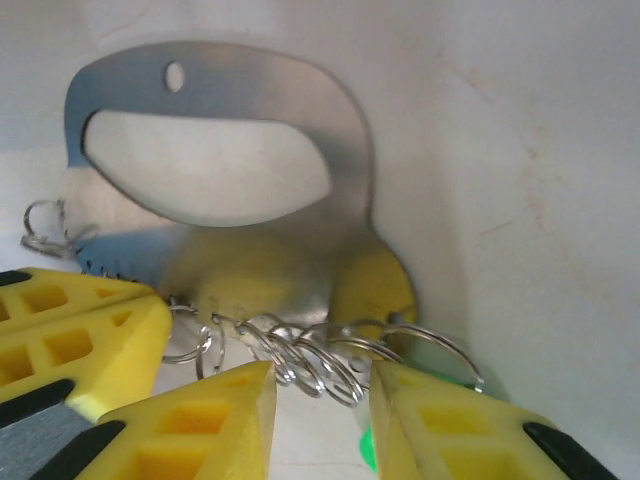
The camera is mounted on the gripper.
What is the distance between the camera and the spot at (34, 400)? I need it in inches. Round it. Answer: Around 3 in.
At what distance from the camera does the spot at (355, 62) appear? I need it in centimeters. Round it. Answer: I'd estimate 8 cm.
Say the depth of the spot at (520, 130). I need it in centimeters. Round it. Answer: Approximately 7 cm.
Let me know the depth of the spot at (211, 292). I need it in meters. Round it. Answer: That's 0.13 m.
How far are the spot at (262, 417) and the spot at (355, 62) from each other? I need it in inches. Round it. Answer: Around 3 in.
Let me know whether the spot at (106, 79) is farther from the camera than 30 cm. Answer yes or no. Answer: No
